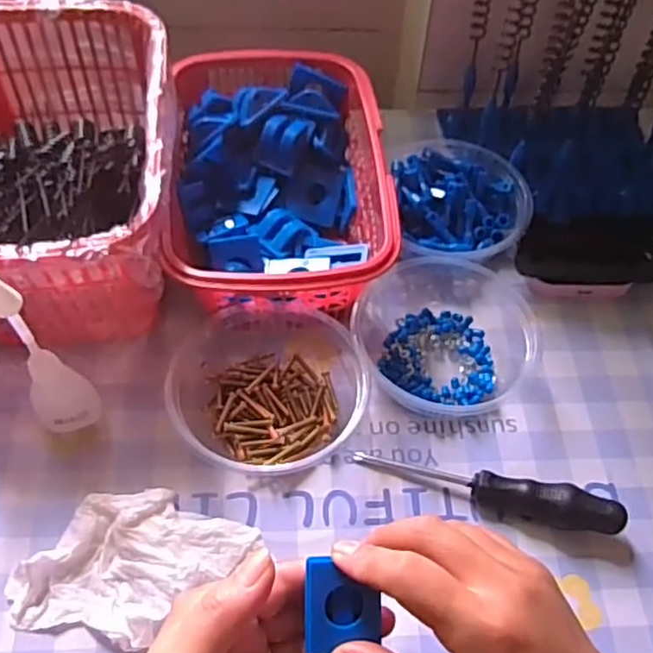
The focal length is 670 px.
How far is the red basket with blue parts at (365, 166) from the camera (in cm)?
47.1
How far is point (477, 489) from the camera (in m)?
0.388
